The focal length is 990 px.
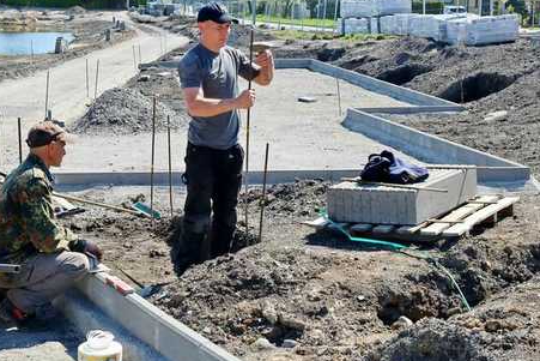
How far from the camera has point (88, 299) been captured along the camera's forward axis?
683cm

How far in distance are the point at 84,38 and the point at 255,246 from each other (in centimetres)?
5262

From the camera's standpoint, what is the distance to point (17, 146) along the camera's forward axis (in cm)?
1480

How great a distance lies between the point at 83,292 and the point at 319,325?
1.78 m

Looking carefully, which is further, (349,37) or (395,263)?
(349,37)

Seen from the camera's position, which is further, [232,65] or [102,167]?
[102,167]

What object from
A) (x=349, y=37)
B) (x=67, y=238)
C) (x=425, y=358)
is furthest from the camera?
(x=349, y=37)

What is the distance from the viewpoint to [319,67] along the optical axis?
95.0ft

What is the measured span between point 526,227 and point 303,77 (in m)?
19.6

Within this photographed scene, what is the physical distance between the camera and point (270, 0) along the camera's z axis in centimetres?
7283

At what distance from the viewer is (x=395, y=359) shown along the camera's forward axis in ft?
16.1

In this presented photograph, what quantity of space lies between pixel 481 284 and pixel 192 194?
2.15 m

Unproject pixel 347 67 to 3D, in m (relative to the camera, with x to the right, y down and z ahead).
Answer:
(2.28, -3.30, 28.90)

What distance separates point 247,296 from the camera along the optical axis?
6573 mm

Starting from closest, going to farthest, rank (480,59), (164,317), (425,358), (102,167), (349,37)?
(425,358), (164,317), (102,167), (480,59), (349,37)

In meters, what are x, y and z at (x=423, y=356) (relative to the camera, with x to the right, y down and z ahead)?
(0.74, 0.85, 4.82)

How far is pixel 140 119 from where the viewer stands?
16302 millimetres

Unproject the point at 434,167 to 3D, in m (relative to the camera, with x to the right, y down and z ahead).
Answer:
(1.47, -0.12, 8.85)

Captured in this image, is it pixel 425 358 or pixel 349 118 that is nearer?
pixel 425 358

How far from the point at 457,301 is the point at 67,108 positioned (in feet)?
48.6

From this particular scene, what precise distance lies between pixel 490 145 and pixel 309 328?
855cm

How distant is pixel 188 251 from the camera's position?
7.48m

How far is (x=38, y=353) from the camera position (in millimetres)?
6174
